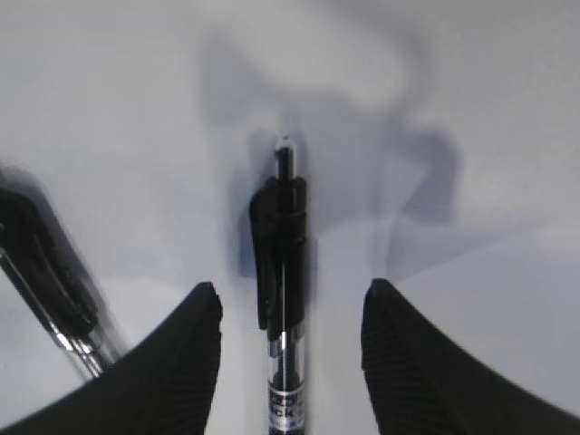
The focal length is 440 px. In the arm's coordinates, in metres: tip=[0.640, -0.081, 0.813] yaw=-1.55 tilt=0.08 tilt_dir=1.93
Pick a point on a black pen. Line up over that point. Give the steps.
Black pen: at (278, 204)
Where the gripper would land: (288, 279)
Offset right in the picture: about -0.003 m
Offset up in the picture: about 0.022 m
Picture right, in the arm's axes = (cos(yaw), sin(yaw)) = (cos(-1.55), sin(-1.55)) = (0.021, -1.000)
Picture up, in the arm's axes = (-sin(yaw), cos(yaw)) = (1.000, 0.021)
Move = offset right * picture right + offset up * picture up = -0.003 * (0.021, -1.000) + 0.022 * (1.000, 0.021) = (0.022, 0.003) m
Target = tip + move = (0.640, -0.081) + (0.022, 0.003) = (0.662, -0.078) m
Distance to move = sqrt(0.022^2 + 0.003^2) = 0.022 m
Lined up before moving (within 0.02 m)? 0.022 >= 0.02, so no
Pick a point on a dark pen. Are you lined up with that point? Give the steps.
Dark pen: at (33, 262)
Where the gripper would land: (288, 279)
Offset right in the picture: about -0.074 m
Offset up in the picture: about 0.003 m
Picture right, in the arm's axes = (cos(yaw), sin(yaw)) = (cos(-1.55), sin(-1.55)) = (0.021, -1.000)
Picture up, in the arm's axes = (-sin(yaw), cos(yaw)) = (1.000, 0.021)
Move = offset right * picture right + offset up * picture up = -0.074 * (0.021, -1.000) + 0.003 * (1.000, 0.021) = (0.001, 0.074) m
Target = tip + move = (0.640, -0.081) + (0.001, 0.074) = (0.641, -0.007) m
Distance to move = sqrt(0.001^2 + 0.074^2) = 0.074 m
Lined up (within 0.02 m)? 0.074 >= 0.02, so no
